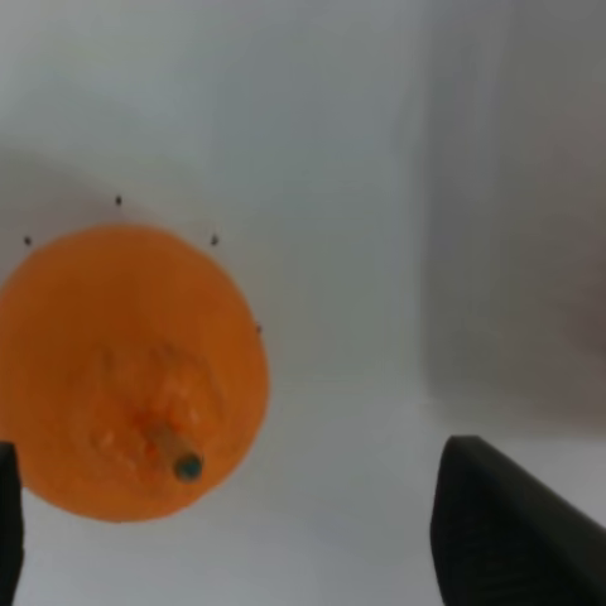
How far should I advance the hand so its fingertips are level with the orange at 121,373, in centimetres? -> 5.2cm
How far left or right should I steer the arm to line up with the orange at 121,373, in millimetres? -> 23mm to the left
